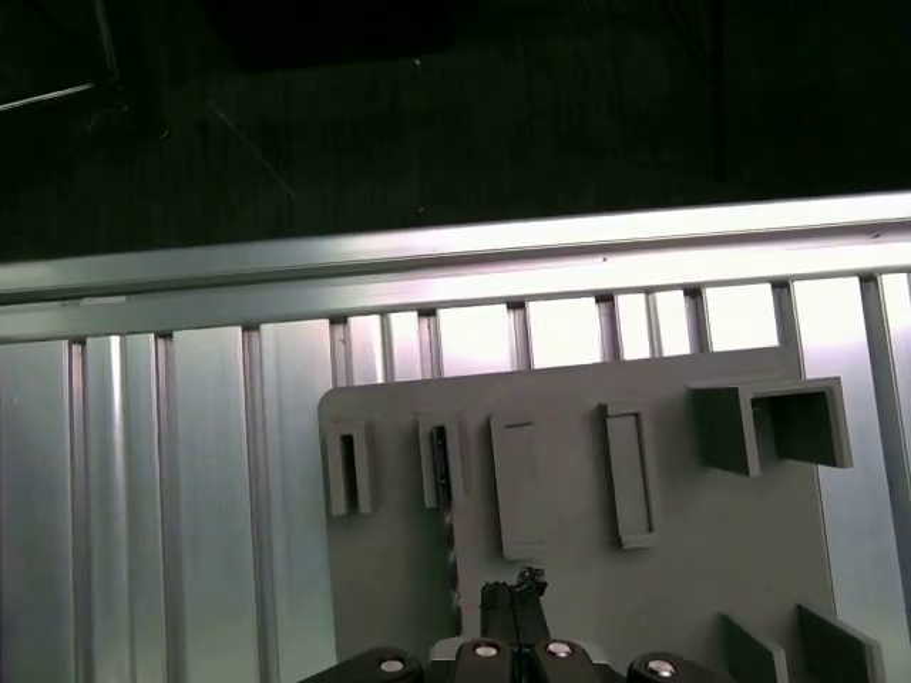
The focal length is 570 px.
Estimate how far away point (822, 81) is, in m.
1.080
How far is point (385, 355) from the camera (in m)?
0.248
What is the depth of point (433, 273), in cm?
25.2
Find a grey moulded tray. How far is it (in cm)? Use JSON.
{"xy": [652, 483], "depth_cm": 22.6}
